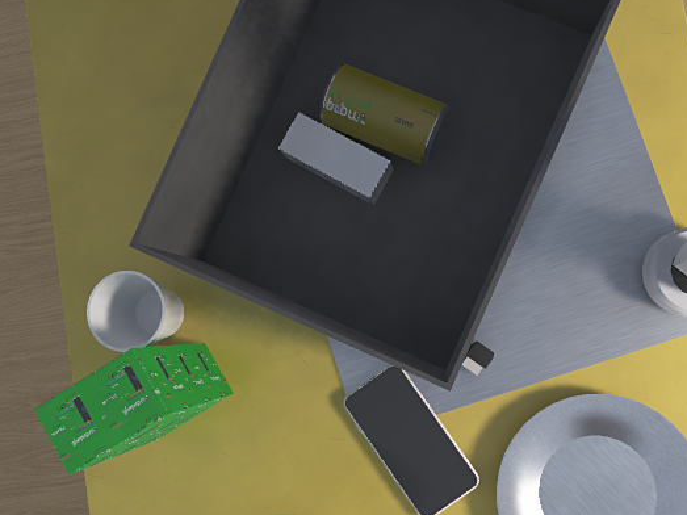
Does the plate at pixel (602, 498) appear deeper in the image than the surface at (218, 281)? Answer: Yes
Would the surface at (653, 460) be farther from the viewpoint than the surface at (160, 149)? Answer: No
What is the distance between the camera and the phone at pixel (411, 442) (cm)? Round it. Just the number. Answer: 70
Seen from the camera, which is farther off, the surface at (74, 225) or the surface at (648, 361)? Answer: surface at (74, 225)
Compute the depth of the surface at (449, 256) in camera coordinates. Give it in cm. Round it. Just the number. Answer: 72
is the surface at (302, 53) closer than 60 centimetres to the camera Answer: No
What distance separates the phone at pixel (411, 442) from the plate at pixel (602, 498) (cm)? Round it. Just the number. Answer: 20
